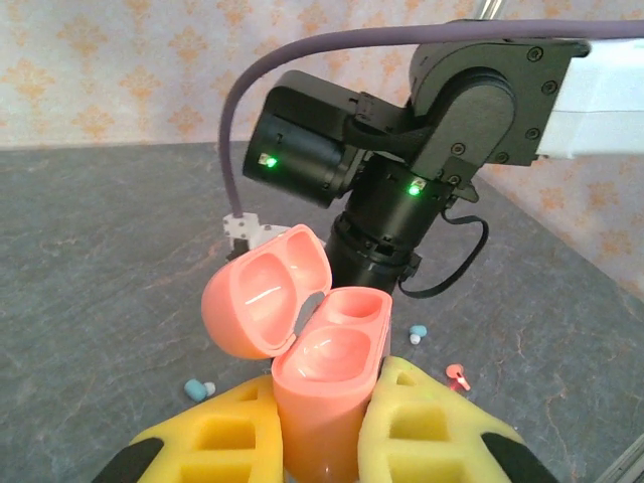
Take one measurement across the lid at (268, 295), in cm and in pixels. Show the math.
Physical size: about 2.1 cm
Opposite edges: (246, 254), (293, 340)
Apparent size = sqrt((293 - 246)^2 + (340 - 254)^2) = 98 px
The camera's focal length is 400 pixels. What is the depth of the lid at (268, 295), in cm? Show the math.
Distance from the camera = focal length * physical size / apparent size = 400 * 2.1 / 98 = 8.6 cm
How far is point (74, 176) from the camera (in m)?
0.561
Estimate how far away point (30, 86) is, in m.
0.545
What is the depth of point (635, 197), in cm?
70.1
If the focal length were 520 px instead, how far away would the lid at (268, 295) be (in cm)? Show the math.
Distance from the camera = focal length * physical size / apparent size = 520 * 2.1 / 98 = 11.1 cm
